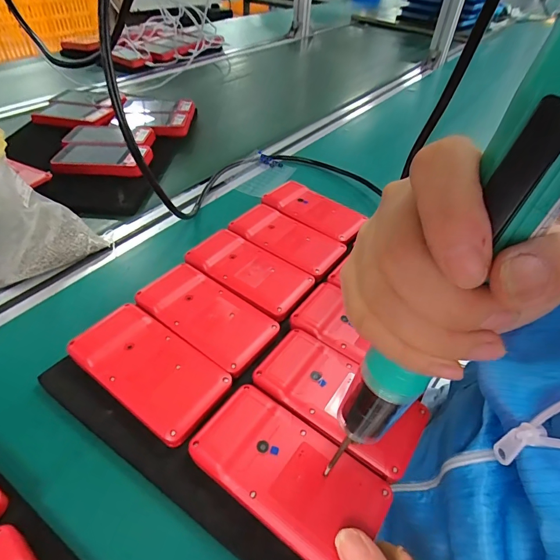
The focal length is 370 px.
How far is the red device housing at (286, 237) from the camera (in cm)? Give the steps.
Edge pixels: (242, 214), (333, 266)
Real span ~ 11.2 cm
Apparent span = sqrt((333 - 242)**2 + (266 - 214)**2) = 105 px
Depth = focal length * real span / apparent span = 370 * 11.2 / 105 = 39.5 cm
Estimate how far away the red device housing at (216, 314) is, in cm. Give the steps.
Edge pixels: (158, 278), (259, 353)
Real span ~ 10.9 cm
Apparent span = sqrt((259 - 158)**2 + (353 - 278)**2) = 126 px
Depth = focal length * real span / apparent span = 370 * 10.9 / 126 = 32.0 cm
